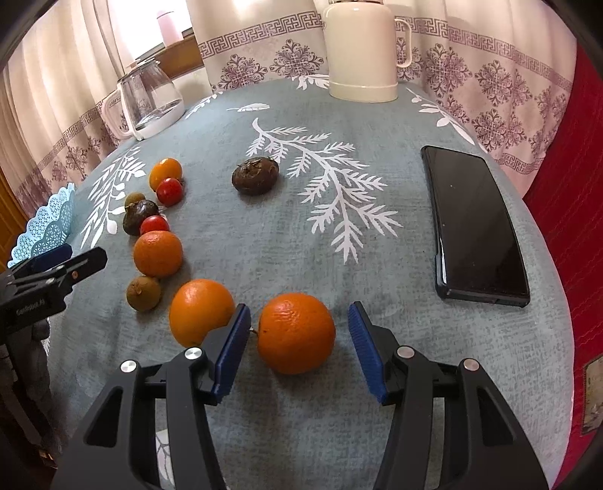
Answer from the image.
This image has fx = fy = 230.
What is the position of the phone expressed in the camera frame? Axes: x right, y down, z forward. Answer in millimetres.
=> 115, 7, 117
